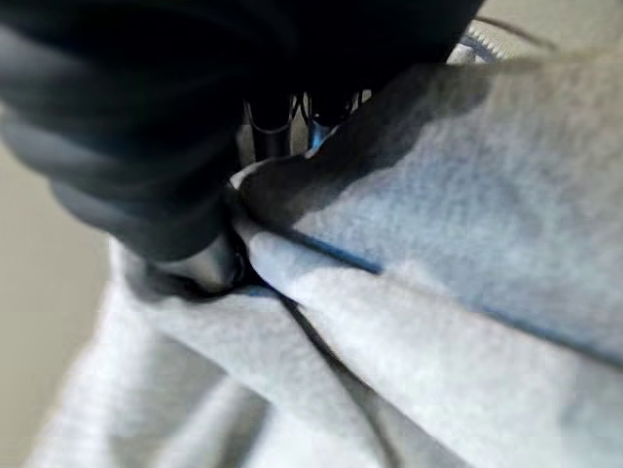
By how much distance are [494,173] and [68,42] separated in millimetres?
78

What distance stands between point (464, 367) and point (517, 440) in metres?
0.018

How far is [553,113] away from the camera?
62mm

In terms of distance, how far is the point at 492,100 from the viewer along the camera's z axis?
66 millimetres

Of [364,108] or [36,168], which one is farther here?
[364,108]

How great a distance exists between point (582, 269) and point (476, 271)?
0.018 m

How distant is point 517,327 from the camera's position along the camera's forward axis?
2.78 inches

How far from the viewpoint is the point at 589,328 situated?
0.063 meters

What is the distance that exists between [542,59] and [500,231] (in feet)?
0.116

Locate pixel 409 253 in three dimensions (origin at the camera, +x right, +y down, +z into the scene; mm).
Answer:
(28, 1, 75)

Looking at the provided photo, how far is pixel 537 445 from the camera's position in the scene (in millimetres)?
65

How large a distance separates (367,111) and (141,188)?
5.5 centimetres

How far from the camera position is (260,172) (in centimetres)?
8.4

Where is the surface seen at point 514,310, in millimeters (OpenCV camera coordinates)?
(49, 14, 70)

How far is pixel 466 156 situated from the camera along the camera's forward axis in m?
0.069

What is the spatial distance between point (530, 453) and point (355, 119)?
0.085m

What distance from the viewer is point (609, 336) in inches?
2.41

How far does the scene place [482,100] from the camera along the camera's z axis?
2.63 inches

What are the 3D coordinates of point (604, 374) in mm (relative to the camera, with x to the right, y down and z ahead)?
(62, 25, 61)

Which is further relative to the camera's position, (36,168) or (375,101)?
(375,101)
